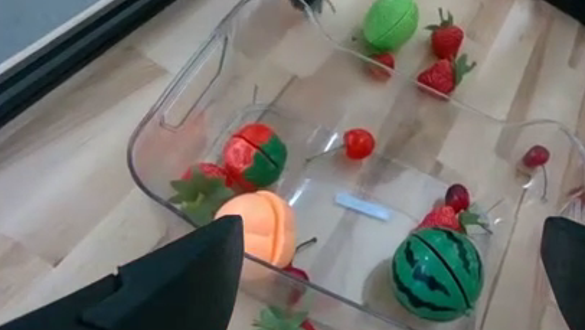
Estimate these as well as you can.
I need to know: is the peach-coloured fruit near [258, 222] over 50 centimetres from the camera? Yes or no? no
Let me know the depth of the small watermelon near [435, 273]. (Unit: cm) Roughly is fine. 28 centimetres
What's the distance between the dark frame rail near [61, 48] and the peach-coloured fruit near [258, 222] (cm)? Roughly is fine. 21 centimetres
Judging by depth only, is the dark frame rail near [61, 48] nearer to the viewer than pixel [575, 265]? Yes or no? no
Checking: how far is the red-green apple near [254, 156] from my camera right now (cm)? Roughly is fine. 32 centimetres
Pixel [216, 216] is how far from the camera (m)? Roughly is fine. 0.30 metres
